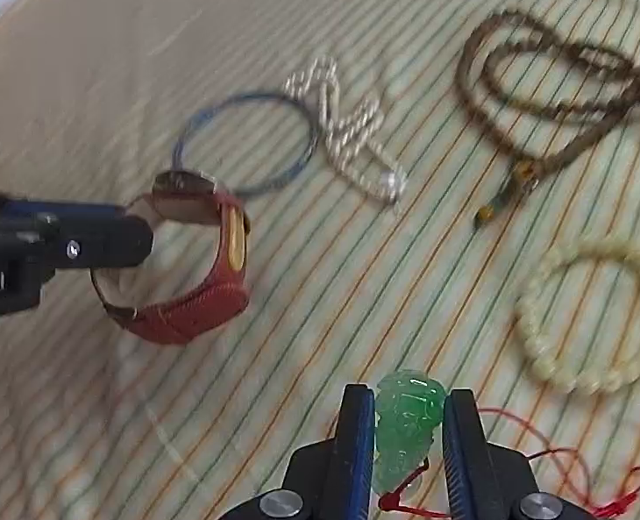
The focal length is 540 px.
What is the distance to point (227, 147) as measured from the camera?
0.25m

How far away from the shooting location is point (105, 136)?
0.902 ft

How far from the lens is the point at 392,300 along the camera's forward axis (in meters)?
0.19

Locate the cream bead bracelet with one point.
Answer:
[598,314]

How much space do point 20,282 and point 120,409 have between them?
9.6 centimetres

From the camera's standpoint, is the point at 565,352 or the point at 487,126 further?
the point at 487,126

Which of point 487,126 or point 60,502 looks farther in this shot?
point 487,126

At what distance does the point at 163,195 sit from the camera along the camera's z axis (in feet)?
0.60

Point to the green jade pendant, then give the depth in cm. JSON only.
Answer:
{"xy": [409, 428], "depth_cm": 11.9}

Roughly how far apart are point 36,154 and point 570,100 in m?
0.29

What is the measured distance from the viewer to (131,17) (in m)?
0.35

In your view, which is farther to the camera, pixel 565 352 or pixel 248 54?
pixel 248 54

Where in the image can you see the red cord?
(572, 467)

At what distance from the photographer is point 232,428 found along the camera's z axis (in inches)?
6.95

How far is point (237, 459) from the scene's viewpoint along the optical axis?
0.558ft

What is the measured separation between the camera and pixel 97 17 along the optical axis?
14.16 inches

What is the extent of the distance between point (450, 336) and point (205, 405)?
0.291 feet

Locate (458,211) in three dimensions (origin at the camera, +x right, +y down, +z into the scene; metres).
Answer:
(0.053, -0.019, 0.203)

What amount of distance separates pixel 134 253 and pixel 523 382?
13.9 cm

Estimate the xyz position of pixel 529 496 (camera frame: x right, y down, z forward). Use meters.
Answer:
(0.031, 0.037, 0.073)
